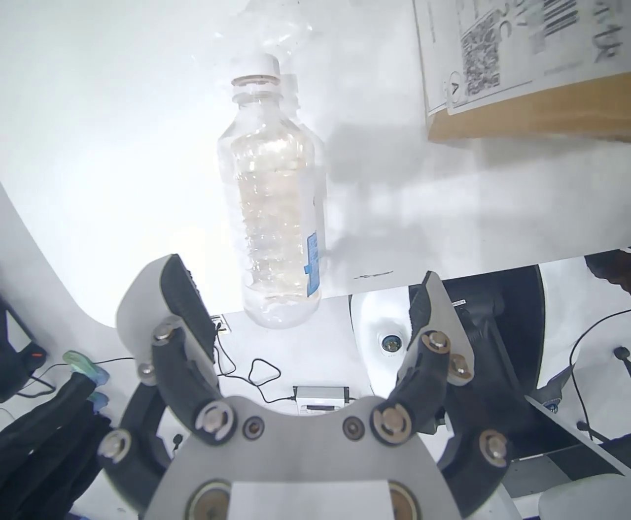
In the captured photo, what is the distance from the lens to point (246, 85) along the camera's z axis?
0.430 ft

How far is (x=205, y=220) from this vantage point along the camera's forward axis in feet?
0.712

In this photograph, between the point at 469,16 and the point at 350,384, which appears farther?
the point at 350,384

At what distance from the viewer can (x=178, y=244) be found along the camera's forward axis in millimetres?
230

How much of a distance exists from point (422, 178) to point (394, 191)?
24mm

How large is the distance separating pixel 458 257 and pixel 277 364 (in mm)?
1117

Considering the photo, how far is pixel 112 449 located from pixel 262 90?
171mm

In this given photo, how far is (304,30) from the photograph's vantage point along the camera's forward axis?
0.494ft

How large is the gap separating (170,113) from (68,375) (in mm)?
2058

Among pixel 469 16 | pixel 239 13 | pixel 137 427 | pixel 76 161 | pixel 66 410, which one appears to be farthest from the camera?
pixel 66 410

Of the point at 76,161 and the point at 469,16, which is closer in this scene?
the point at 469,16

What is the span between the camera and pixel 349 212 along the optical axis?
20.4 cm

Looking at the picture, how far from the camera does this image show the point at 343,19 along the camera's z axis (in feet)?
0.479

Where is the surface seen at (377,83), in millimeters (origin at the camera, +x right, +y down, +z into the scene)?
(50, -126, 161)

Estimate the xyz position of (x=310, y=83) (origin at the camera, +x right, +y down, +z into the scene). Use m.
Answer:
(0.003, -0.128, 0.165)

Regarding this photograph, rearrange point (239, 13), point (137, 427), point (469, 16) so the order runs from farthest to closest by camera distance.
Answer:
point (239, 13)
point (469, 16)
point (137, 427)

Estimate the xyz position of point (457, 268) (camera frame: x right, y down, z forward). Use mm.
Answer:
(142, 6, 218)

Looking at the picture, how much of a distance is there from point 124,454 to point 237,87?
0.559 ft

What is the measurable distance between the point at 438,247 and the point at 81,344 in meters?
1.801

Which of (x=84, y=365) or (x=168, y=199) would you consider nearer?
(x=168, y=199)

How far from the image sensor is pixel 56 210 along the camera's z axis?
0.732 feet

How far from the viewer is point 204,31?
0.154 meters

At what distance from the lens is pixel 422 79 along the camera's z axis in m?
0.157
